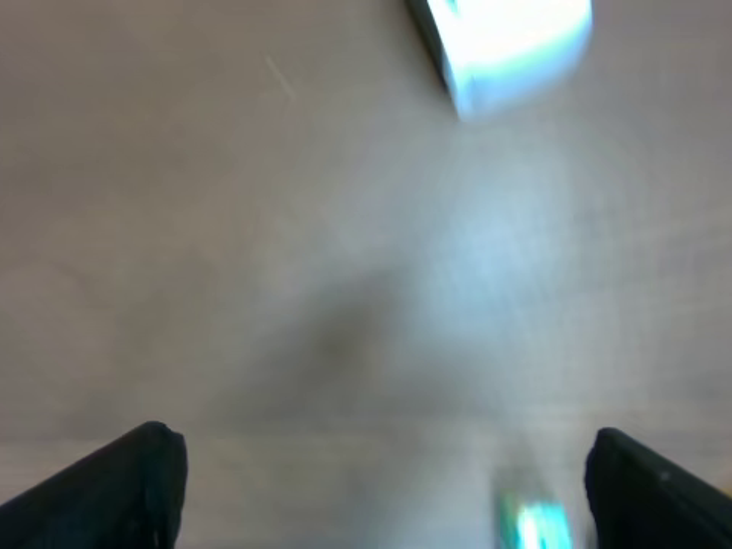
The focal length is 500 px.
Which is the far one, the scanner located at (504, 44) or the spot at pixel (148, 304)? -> The spot at pixel (148, 304)
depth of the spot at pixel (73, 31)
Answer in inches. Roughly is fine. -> 13 in
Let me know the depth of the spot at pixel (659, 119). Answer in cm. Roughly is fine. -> 30 cm
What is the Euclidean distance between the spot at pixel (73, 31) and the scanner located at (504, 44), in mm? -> 274 mm
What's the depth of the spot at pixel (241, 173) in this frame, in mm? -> 315 mm
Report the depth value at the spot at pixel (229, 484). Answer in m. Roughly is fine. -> 0.31 m
